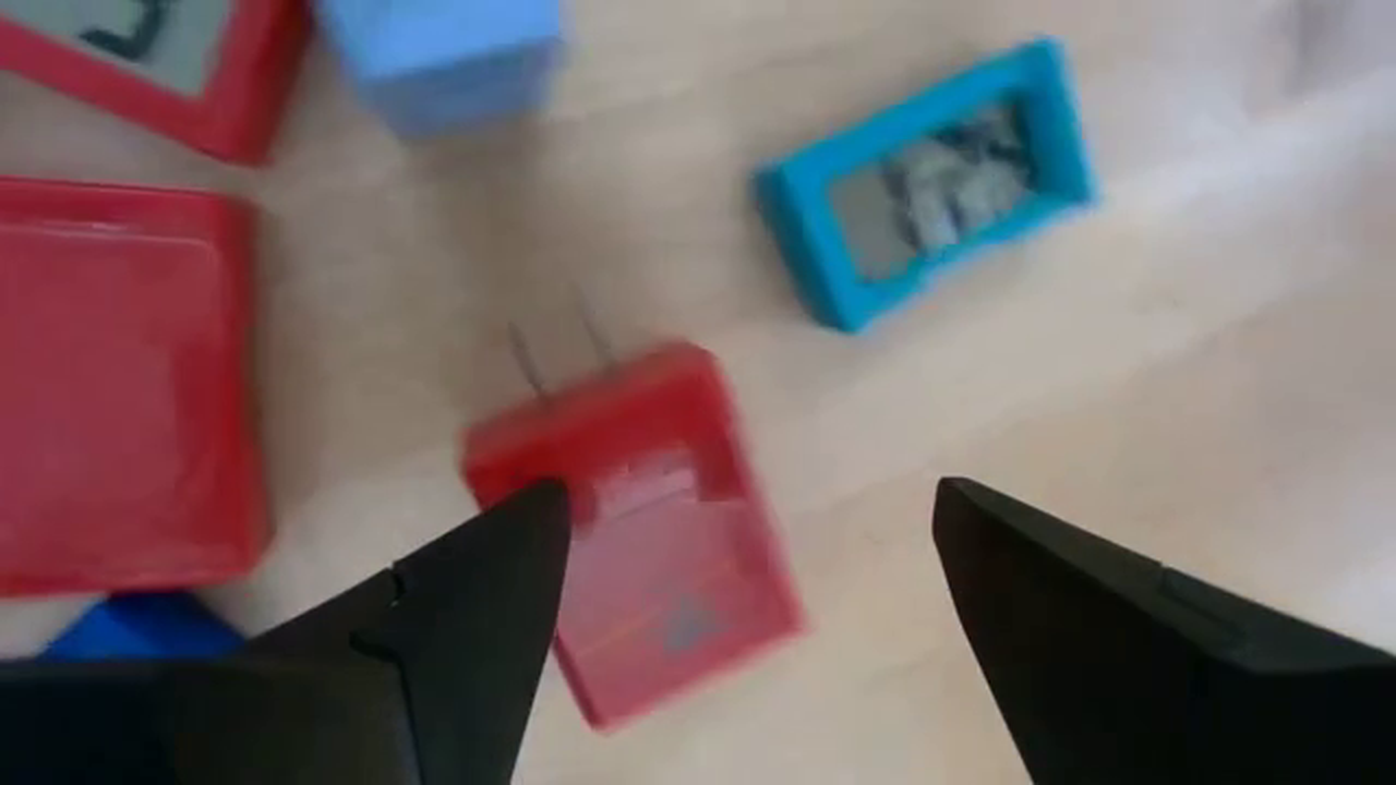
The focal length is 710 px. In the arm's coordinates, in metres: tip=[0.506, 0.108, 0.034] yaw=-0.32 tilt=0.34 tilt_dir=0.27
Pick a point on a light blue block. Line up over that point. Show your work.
Light blue block: at (448, 57)
Spot straight below the gripper: (740, 493)
Gap right in the picture ≈ -0.043 m
Gap up in the picture ≈ 0.062 m
Picture right, in the arm's axes = (cos(yaw), sin(yaw)) = (cos(-0.32), sin(-0.32)) = (0.949, -0.315)
Picture up, in the arm's axes = (-sin(yaw), cos(yaw)) = (0.315, 0.949)
Move = gap right * picture right + gap up * picture up = -0.043 * (0.949, -0.315) + 0.062 * (0.315, 0.949) = (-0.021, 0.072) m
New position = tip + move = (0.506, 0.108) + (-0.021, 0.072) = (0.485, 0.180) m
Length of the move = sqrt((-0.021)^2 + 0.072^2) = 0.075 m
Lined up before moving (within 0.02 m)? 0.075 >= 0.02, so no
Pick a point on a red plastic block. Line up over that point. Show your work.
Red plastic block: at (134, 504)
Spot straight below the gripper: (740, 493)
Gap right in the picture ≈ -0.092 m
Gap up in the picture ≈ 0.002 m
Picture right, in the arm's axes = (cos(yaw), sin(yaw)) = (cos(-0.32), sin(-0.32)) = (0.949, -0.315)
Picture up, in the arm's axes = (-sin(yaw), cos(yaw)) = (0.315, 0.949)
Move = gap right * picture right + gap up * picture up = -0.092 * (0.949, -0.315) + 0.002 * (0.315, 0.949) = (-0.087, 0.031) m
New position = tip + move = (0.506, 0.108) + (-0.087, 0.031) = (0.419, 0.139) m
Length of the move = sqrt((-0.087)^2 + 0.031^2) = 0.092 m
Lined up before moving (within 0.02 m)? 0.092 >= 0.02, so no
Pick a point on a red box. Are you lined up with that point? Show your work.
Red box: at (230, 46)
Spot straight below the gripper: (740, 493)
Gap right in the picture ≈ -0.074 m
Gap up in the picture ≈ 0.069 m
Picture right, in the arm's axes = (cos(yaw), sin(yaw)) = (cos(-0.32), sin(-0.32)) = (0.949, -0.315)
Picture up, in the arm's axes = (-sin(yaw), cos(yaw)) = (0.315, 0.949)
Move = gap right * picture right + gap up * picture up = -0.074 * (0.949, -0.315) + 0.069 * (0.315, 0.949) = (-0.048, 0.089) m
New position = tip + move = (0.506, 0.108) + (-0.048, 0.089) = (0.458, 0.197) m
Length of the move = sqrt((-0.048)^2 + 0.089^2) = 0.101 m
Lined up (within 0.02 m)? 0.101 >= 0.02, so no
